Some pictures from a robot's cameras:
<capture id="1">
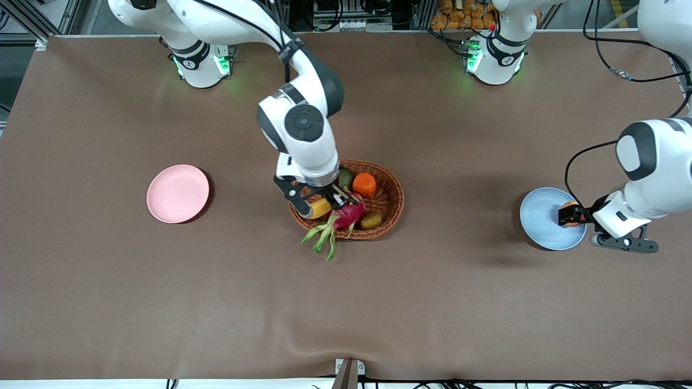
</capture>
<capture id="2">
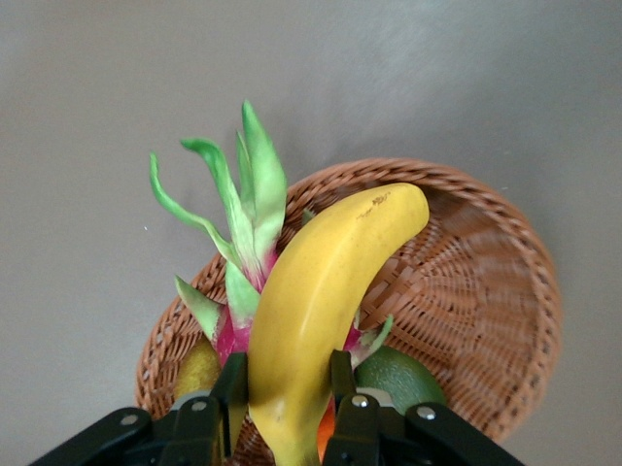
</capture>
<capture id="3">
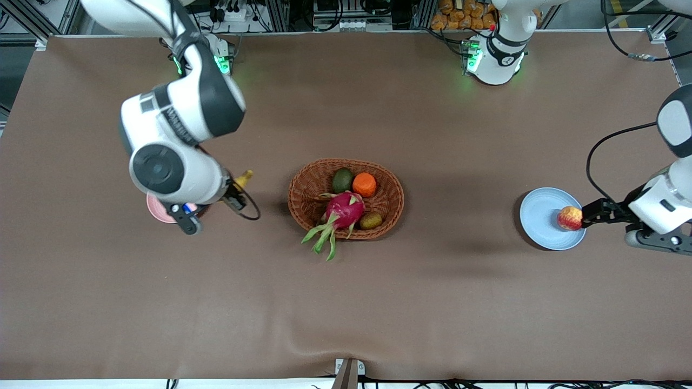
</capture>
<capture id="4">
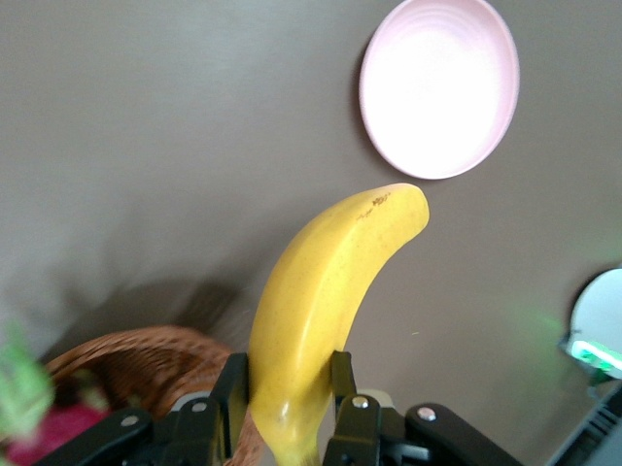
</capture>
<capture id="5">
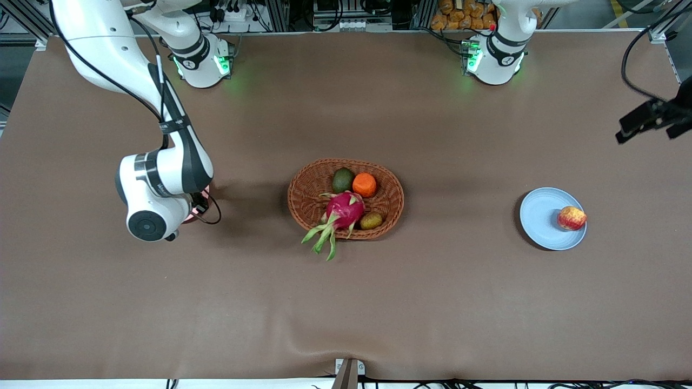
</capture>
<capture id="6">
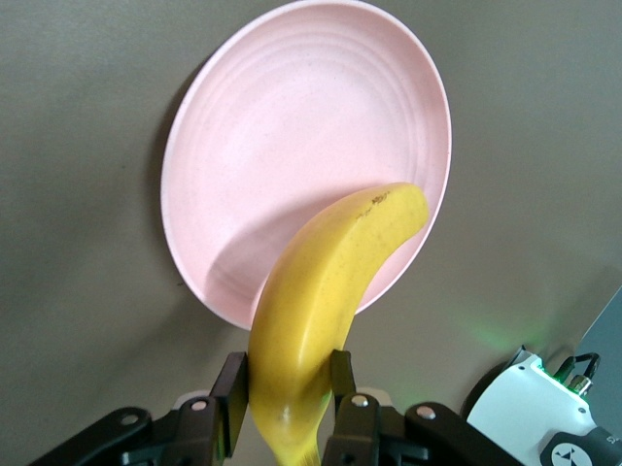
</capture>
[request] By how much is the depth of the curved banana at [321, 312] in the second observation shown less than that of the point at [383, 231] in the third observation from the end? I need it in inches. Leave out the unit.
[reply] 1.2
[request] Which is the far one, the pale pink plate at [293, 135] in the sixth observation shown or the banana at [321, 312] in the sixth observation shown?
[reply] pale pink plate
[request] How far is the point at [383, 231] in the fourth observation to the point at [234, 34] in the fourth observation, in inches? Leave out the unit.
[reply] 11.2
